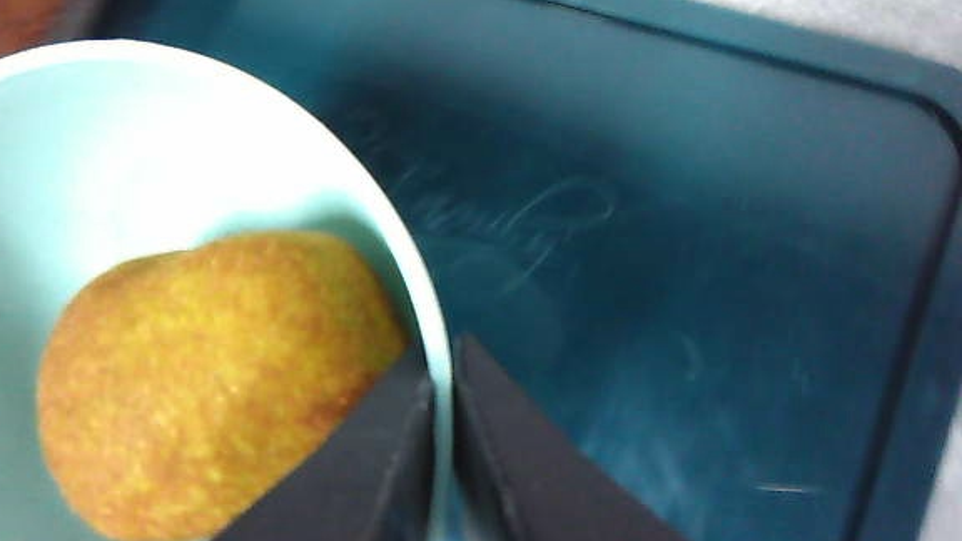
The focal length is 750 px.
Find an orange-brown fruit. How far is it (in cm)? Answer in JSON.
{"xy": [206, 366], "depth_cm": 11.9}
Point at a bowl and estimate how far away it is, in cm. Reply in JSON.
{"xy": [69, 159], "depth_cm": 14.4}
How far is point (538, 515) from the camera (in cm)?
7.3
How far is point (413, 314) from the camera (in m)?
0.130
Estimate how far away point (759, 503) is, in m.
0.181
